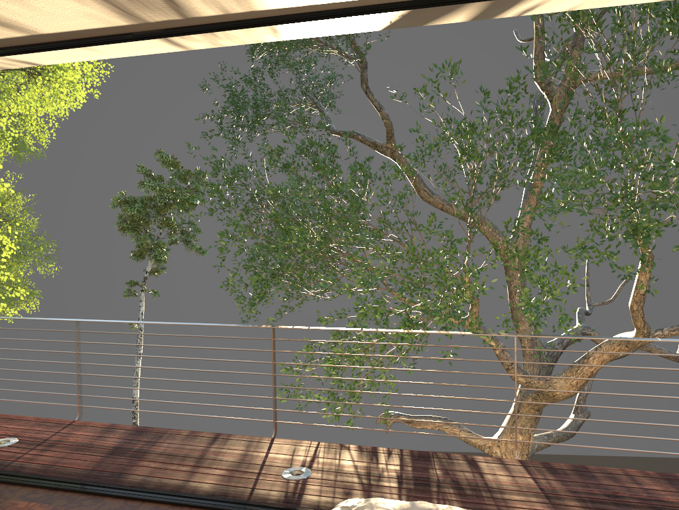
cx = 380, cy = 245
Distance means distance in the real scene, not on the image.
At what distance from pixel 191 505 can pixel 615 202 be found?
456 cm

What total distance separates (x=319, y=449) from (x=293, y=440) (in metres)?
0.27

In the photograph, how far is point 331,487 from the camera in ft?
10.8

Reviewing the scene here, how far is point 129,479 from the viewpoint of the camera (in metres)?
3.41

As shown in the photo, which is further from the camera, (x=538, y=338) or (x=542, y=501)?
(x=538, y=338)

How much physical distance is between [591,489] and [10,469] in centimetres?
344

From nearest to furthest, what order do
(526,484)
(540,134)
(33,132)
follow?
1. (526,484)
2. (540,134)
3. (33,132)

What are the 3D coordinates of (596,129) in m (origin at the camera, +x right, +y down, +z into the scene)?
(2.41, -1.30, 6.54)

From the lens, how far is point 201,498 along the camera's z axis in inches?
124

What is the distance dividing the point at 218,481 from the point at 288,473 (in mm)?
401

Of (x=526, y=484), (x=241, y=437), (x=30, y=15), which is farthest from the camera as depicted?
(x=241, y=437)

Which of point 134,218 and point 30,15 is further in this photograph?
point 134,218

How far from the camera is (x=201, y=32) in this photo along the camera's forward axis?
306 centimetres

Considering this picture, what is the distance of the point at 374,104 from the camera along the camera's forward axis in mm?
10579

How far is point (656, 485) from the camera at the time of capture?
127 inches

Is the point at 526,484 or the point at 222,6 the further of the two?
the point at 526,484

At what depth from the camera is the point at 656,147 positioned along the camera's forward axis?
523cm

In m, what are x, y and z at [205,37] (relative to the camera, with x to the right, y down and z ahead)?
(-1.00, -1.20, 3.37)

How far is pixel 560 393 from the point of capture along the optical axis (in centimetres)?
1017

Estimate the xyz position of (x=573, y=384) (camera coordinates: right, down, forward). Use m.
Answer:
(3.30, 2.35, 10.00)

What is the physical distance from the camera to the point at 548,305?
6407 mm

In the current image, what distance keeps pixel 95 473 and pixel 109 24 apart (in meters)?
2.55

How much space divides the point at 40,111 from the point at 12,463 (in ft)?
31.9
